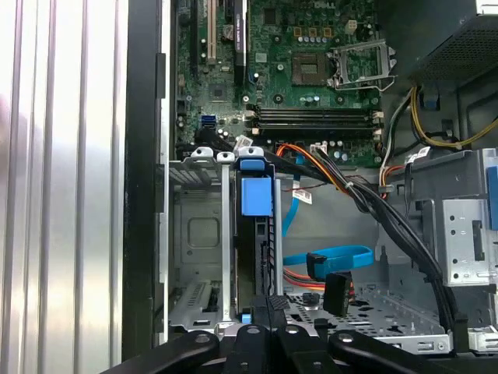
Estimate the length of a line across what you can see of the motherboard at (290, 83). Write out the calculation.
True span ≈ 23.0 cm
Edges: (177, 83), (370, 83)
Span in the image = 370 - 177 = 193 px
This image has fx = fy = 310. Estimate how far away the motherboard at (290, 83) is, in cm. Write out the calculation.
Distance = focal length · true span / span in the image = 310 · 23.0 / 193 = 36.9 cm
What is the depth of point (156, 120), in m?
0.20
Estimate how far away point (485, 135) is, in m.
0.34
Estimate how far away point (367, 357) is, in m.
0.10
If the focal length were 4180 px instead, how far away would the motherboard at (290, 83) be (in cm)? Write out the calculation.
Distance = focal length · true span / span in the image = 4180 · 23.0 / 193 = 498.1 cm
